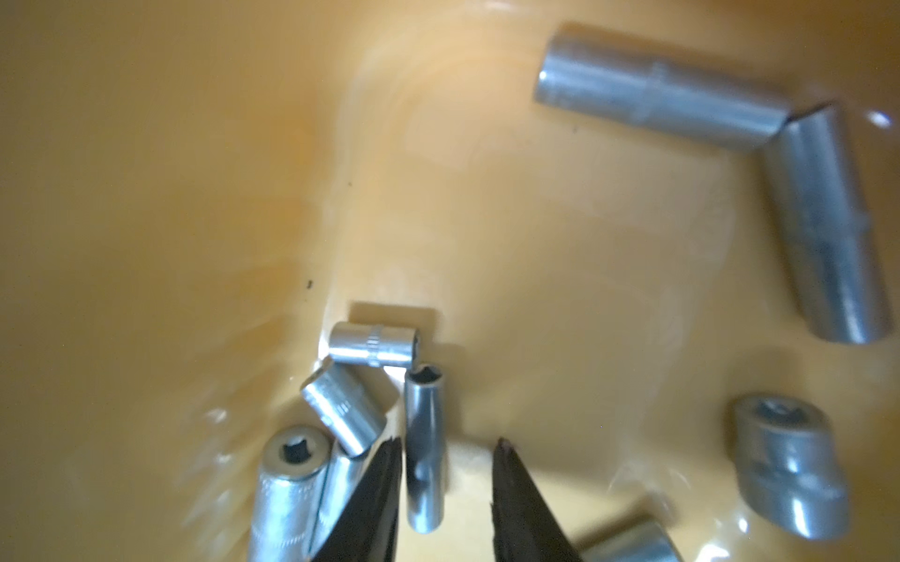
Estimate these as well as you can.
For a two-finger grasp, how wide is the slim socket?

0.012 m

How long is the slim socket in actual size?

0.049 m

